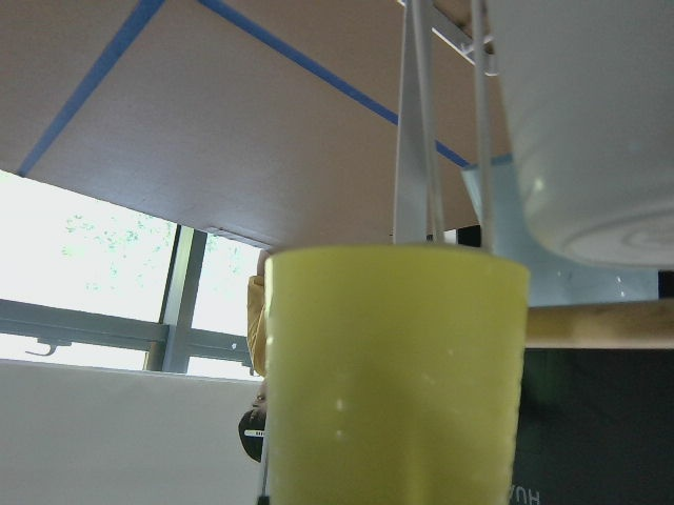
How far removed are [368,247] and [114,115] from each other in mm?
371

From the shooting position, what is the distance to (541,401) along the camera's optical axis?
0.590 metres

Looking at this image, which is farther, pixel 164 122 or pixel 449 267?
pixel 164 122

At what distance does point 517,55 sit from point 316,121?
0.948 ft

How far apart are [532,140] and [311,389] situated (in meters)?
0.063

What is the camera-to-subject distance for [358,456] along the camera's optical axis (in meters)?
0.088

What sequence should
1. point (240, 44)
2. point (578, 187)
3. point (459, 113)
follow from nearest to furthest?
1. point (578, 187)
2. point (240, 44)
3. point (459, 113)

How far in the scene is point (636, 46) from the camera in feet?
0.232

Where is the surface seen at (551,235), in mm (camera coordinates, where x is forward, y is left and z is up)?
(91, -40, 3)

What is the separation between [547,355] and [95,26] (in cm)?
57.5

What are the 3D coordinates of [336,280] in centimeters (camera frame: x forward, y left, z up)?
(9.1, 0.0, -0.6)

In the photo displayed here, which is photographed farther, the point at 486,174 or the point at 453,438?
the point at 486,174

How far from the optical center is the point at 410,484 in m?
0.087

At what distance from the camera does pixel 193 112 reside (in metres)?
0.377

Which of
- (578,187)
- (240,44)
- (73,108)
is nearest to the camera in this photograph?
(578,187)

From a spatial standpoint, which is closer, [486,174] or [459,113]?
[486,174]

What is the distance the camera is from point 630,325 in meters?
0.133

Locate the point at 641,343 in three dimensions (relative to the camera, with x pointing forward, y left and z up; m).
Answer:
(0.133, -0.083, -0.025)

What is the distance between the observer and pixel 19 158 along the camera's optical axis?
0.495 m

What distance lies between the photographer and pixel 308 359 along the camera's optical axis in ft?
0.307

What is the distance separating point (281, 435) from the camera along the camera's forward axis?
0.101m

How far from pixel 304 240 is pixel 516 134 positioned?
23.12 inches

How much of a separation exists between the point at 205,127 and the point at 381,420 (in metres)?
0.358
